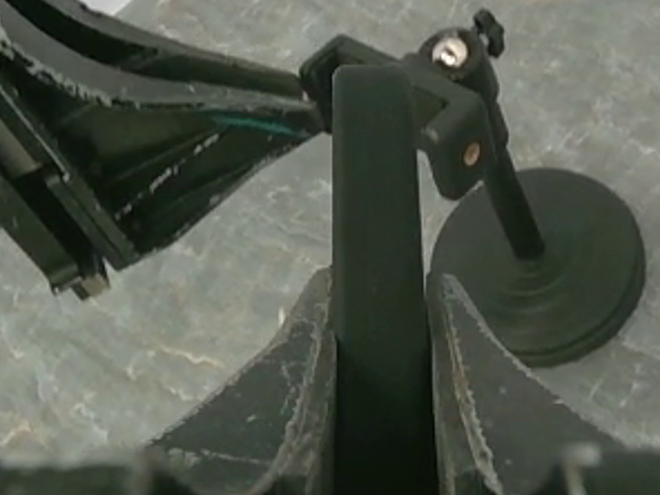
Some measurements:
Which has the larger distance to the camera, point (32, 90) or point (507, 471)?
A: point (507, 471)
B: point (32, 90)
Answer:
B
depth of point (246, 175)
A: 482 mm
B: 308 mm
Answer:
B
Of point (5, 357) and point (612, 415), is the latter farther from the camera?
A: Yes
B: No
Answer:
B
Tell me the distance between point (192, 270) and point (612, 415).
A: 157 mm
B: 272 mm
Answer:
B
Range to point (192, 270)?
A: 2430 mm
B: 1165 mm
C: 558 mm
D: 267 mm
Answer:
C
